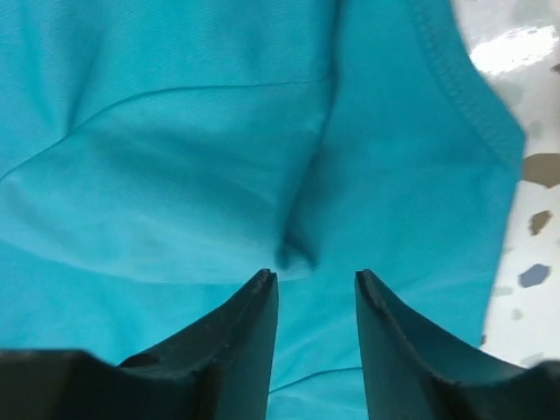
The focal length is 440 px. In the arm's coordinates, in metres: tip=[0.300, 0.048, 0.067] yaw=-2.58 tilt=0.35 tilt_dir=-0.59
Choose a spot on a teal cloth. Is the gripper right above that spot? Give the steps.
Teal cloth: at (182, 121)
Going straight down, the gripper lands at: (334, 199)
Offset right in the image ≈ -0.059 m
Offset up in the image ≈ 0.038 m
Image right, in the arm's axes = (cos(yaw), sin(yaw)) = (cos(-2.58), sin(-2.58)) = (-0.846, -0.533)
Image up, in the arm's axes = (-sin(yaw), cos(yaw)) = (0.533, -0.846)
Move = offset right · image right + offset up · image up = -0.059 · (-0.846, -0.533) + 0.038 · (0.533, -0.846) = (0.070, -0.001) m
New position = tip + move = (0.300, 0.048) + (0.070, -0.001) = (0.370, 0.047) m
Length of the move = √(0.070² + (-0.001)²) = 0.070 m
Lined up (within 0.02 m)? 0.070 ≥ 0.02, so no
